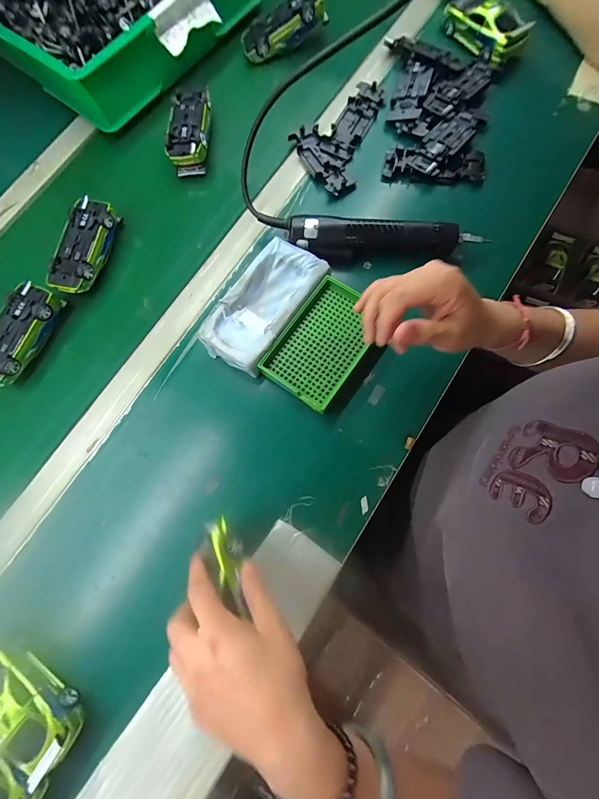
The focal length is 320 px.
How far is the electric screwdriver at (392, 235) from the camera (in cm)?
39.2
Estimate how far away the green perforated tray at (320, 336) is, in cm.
37.0
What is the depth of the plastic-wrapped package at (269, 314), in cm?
38.7
